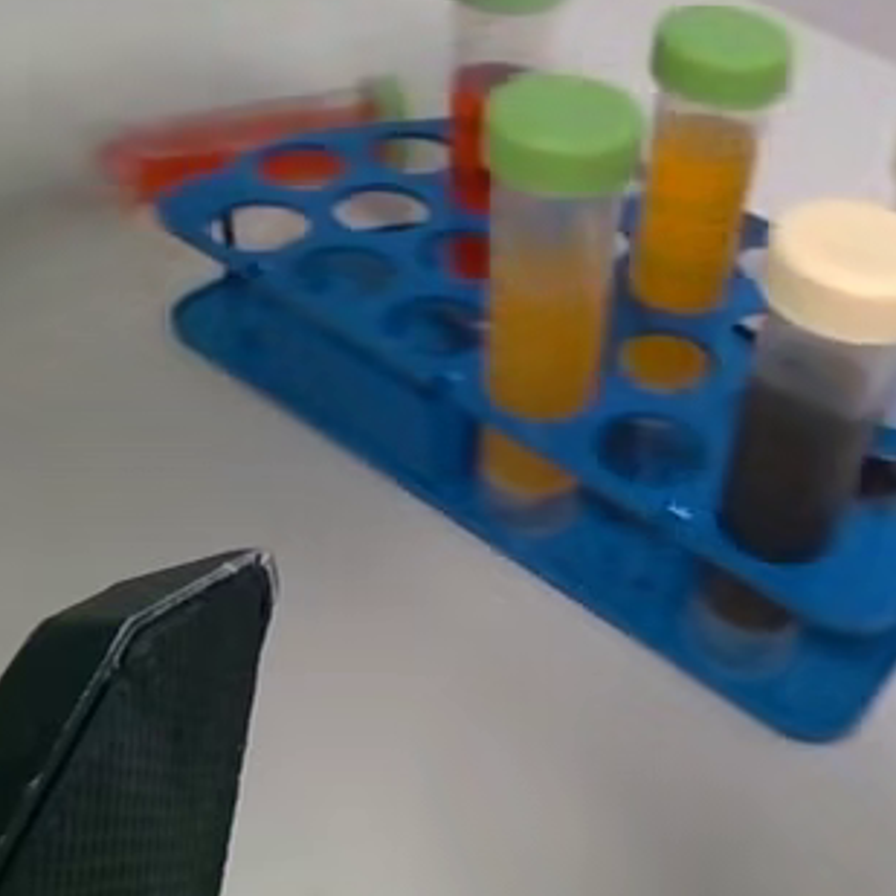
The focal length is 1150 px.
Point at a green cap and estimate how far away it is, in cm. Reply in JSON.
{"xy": [561, 131], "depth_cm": 23.3}
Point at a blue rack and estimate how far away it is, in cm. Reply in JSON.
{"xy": [346, 323], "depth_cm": 29.9}
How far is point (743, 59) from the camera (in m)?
0.270
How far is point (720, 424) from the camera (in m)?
0.284
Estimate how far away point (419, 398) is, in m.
0.295
